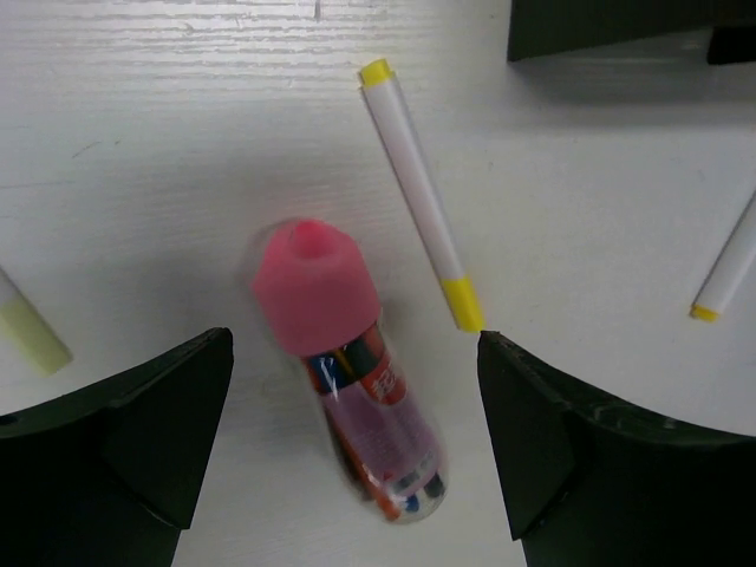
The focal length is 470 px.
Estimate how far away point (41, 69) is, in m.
0.147
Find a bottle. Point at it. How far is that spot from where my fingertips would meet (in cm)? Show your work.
Where the fingertips would meet: pixel (352, 340), depth ~ 14.9 cm
Bottle: pixel (313, 288), depth ~ 15.8 cm
Forward = object depth - fingertip depth = 15.8 - 14.9 = 0.9 cm
Right of the fingertips ~ -1.3 cm
Down from the fingertips ~ -1.6 cm
Distance = sqrt(forward**2 + right**2 + down**2) = sqrt(0.9**2 + (-1.3)**2 + (-1.6)**2) = 2.2 cm
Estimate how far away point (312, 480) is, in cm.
23.5
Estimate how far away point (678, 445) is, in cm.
5.2
